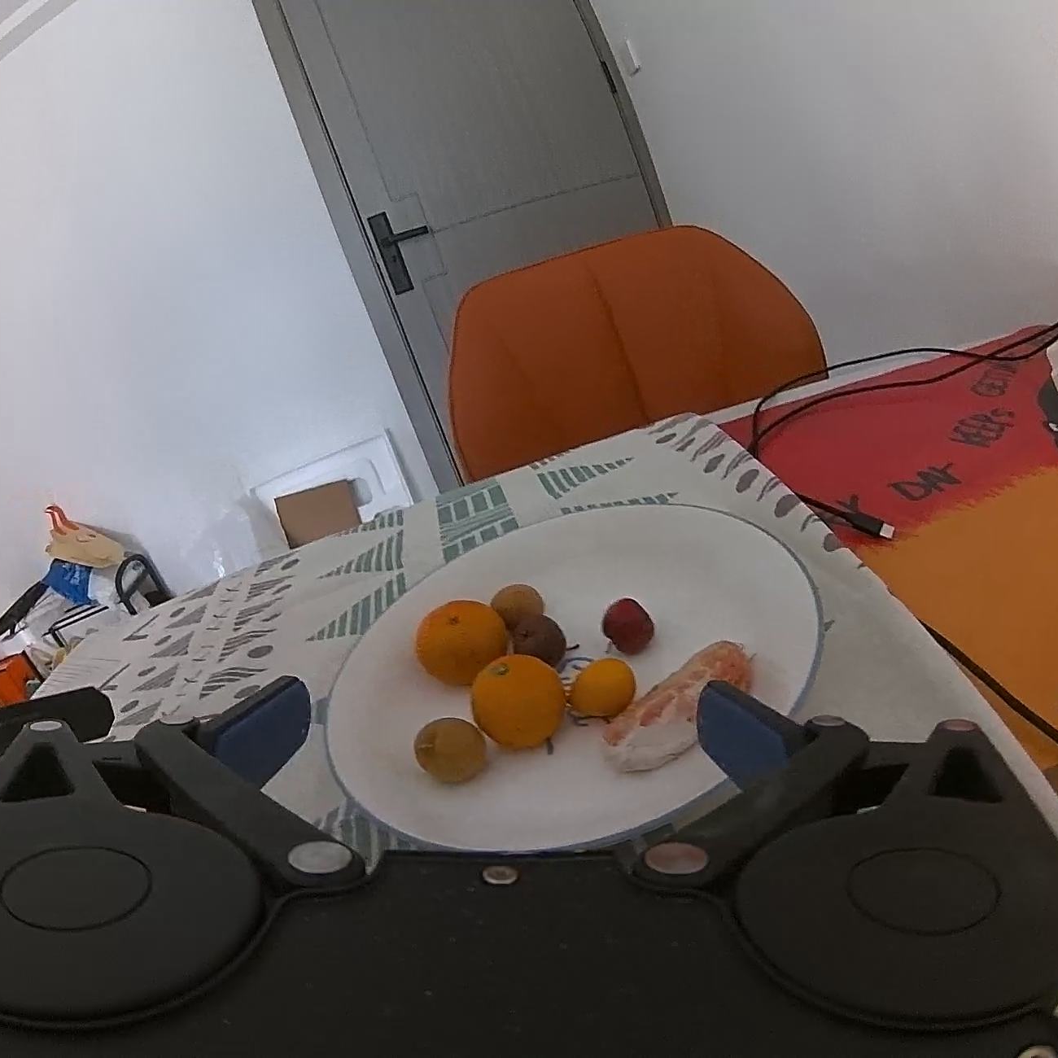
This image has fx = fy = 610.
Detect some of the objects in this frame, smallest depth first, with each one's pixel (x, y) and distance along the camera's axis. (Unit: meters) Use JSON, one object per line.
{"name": "brown round fruit", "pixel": [452, 750], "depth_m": 0.222}
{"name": "orange fruit", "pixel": [518, 701], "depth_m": 0.225}
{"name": "orange fruit", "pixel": [606, 687], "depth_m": 0.228}
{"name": "red fruit", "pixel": [626, 622], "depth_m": 0.255}
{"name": "brown round fruit", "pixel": [540, 637], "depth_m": 0.268}
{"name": "white oval plate", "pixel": [703, 576], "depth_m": 0.268}
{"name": "orange fruit", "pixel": [454, 642], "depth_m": 0.270}
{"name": "black cable", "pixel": [869, 525], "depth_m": 0.286}
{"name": "brown round fruit", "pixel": [513, 603], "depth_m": 0.292}
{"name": "orange leather chair", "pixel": [554, 356], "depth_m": 0.722}
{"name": "gray door", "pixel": [474, 142], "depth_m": 1.381}
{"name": "brown cardboard box", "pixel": [307, 516], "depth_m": 1.722}

